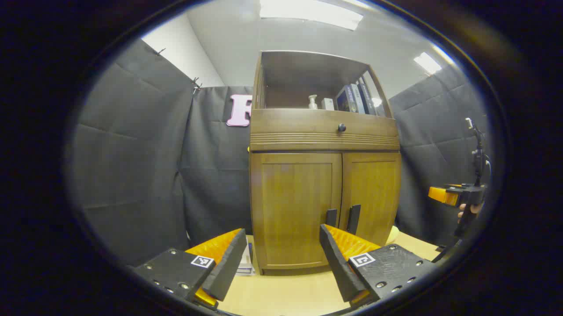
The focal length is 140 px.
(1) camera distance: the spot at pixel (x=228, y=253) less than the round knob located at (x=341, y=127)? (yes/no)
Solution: Yes.
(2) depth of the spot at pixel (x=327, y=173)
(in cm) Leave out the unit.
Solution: 42.3
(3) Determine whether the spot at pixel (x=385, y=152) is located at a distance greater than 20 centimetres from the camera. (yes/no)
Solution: Yes.
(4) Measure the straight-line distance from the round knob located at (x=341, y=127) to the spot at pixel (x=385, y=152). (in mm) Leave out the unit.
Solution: 216
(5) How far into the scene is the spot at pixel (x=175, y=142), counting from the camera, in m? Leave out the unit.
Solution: 0.748
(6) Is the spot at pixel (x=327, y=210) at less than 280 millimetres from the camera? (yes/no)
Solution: No.
